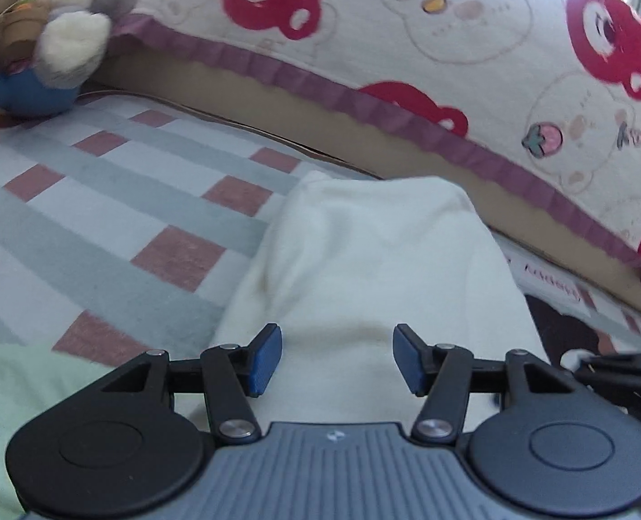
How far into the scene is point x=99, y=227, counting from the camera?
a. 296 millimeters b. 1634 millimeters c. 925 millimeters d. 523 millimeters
a. 296 millimeters
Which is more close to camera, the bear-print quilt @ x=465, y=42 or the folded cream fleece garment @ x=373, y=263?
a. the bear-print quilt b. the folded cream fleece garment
b. the folded cream fleece garment
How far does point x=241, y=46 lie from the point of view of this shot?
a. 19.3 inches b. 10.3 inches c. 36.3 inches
a. 19.3 inches
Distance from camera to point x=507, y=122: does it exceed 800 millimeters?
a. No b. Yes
a. No
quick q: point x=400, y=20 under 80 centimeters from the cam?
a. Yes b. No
a. Yes
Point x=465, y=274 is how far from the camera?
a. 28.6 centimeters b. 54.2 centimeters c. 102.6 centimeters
a. 28.6 centimeters
